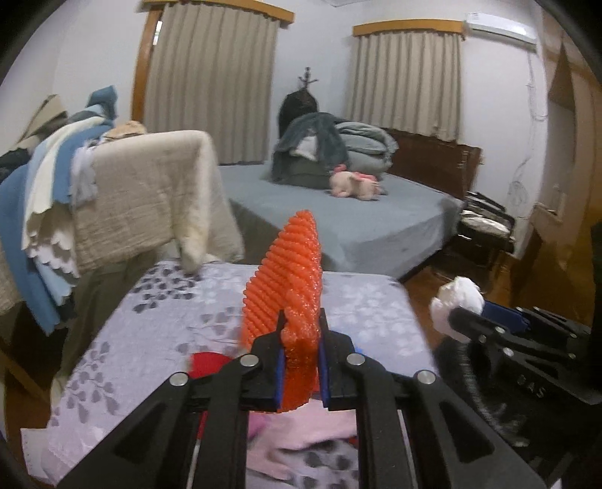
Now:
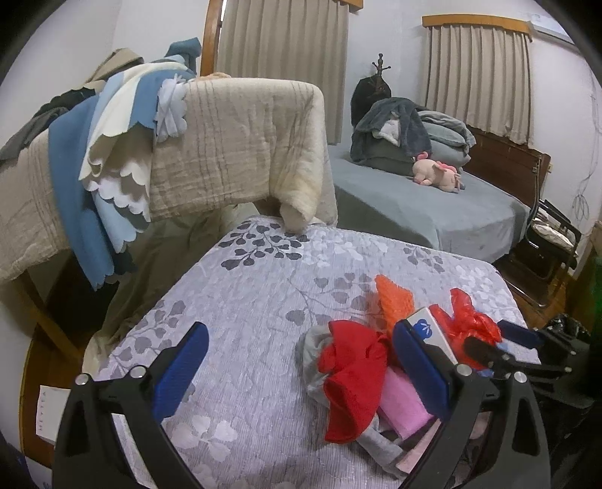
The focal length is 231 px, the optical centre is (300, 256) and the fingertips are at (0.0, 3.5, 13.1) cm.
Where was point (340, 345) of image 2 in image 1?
[197, 372]
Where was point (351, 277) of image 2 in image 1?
[231, 310]
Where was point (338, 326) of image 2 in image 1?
[197, 356]
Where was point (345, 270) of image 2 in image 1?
[227, 304]
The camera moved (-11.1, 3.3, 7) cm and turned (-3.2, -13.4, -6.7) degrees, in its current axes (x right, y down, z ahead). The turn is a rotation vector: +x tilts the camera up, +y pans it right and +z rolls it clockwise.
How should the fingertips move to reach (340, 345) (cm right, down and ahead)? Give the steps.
In image 1: (197, 372)
Lens distortion: too large to triangulate
Depth ~ 17.9 cm
Right of the camera ~ 3.3 cm
Down from the camera ~ 7.4 cm
From the fingertips = (right, down, depth) - fingertips = (3.3, 7.4, 17.9) - (0.0, 3.5, 13.1) = (3.3, 3.9, 4.8) cm
Would closing now pinch that exact spot? no
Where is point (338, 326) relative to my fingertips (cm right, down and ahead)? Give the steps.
In image 1: (197, 356)
Lens distortion: too large to triangulate
Depth ~ 19.3 cm
Right of the camera ~ 3.3 cm
Down from the camera ~ 6.1 cm
From the fingertips = (right, down, depth) - fingertips = (3.3, 6.1, 19.3) - (0.0, 3.5, 13.1) = (3.3, 2.6, 6.2) cm
Would closing now pinch that exact spot? no
